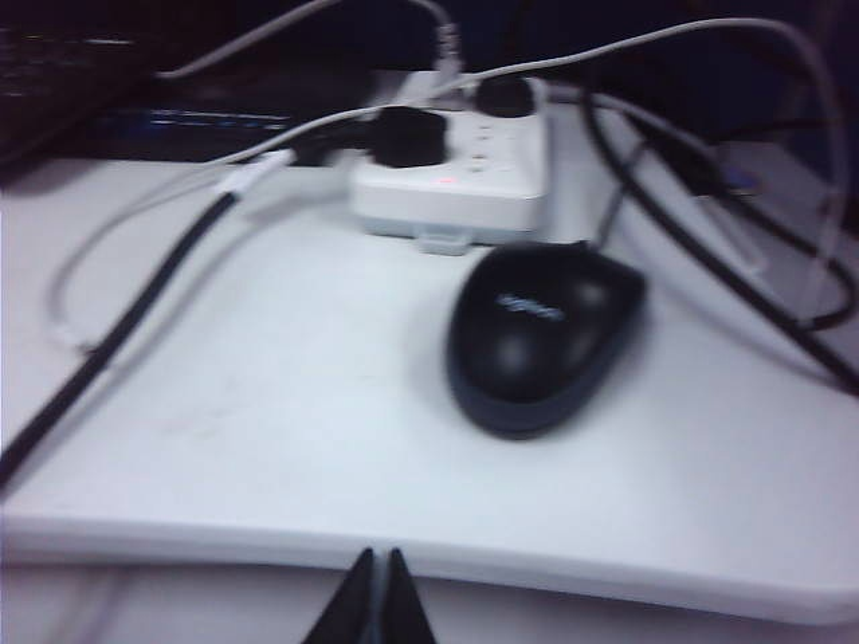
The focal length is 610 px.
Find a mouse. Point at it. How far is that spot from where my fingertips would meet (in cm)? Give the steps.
Where the fingertips would meet: pixel (380, 557), depth ≈ 9.6 cm
Mouse: pixel (545, 336), depth ≈ 19.8 cm
Forward = object depth − fingertip depth = 19.8 − 9.6 = 10.2 cm
Right of the fingertips ≈ 4.4 cm
Down from the fingertips ≈ -3.2 cm
Total distance = √(forward² + right² + down²) = √(10.2² + 4.4² + (-3.2)²) = 11.6 cm
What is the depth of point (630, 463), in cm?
19.6
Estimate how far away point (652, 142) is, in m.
0.431
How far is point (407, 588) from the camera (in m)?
0.085
